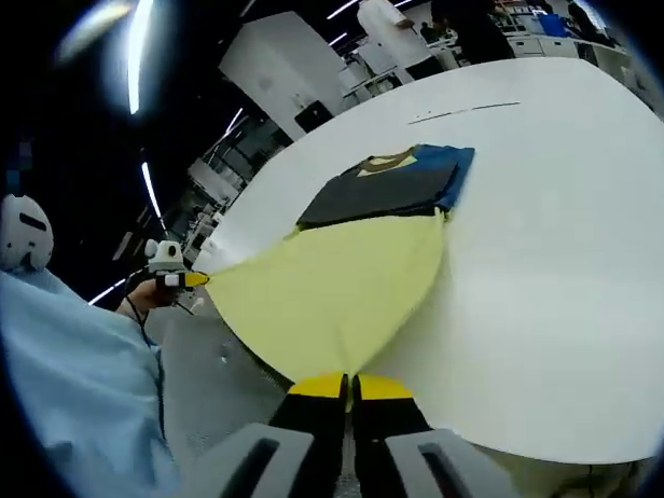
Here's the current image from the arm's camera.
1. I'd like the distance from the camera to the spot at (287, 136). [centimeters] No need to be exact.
About 331 cm.
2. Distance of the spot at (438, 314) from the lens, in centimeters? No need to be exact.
Roughly 18 cm from the viewpoint.
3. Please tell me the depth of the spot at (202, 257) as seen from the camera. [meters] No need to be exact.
1.25 m, roughly.
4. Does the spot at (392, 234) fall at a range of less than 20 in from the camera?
Yes
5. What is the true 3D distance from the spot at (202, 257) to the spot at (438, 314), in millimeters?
They're about 1399 mm apart.
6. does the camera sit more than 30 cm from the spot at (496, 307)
No
